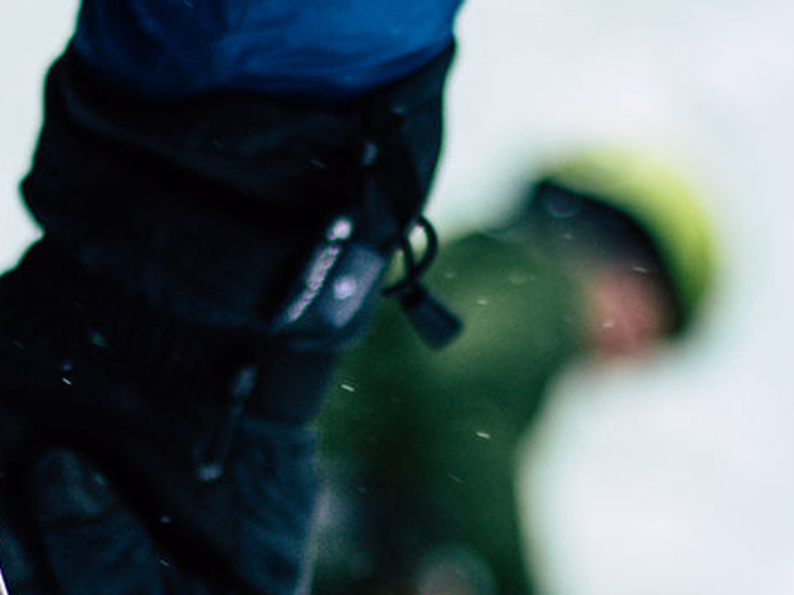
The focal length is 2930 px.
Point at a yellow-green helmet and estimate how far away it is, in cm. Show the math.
Pixel: (645, 211)
Edges: (568, 155), (716, 272)
Size in pixels = sqrt((716 - 568)^2 + (272 - 155)^2) = 189 px
Actual size: about 20.5 cm
Depth = focal length * actual size / size in pixels = 2930 * 20.5 / 189 = 317.8 cm
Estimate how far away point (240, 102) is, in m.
1.06
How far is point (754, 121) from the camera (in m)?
3.43
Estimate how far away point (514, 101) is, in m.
3.14
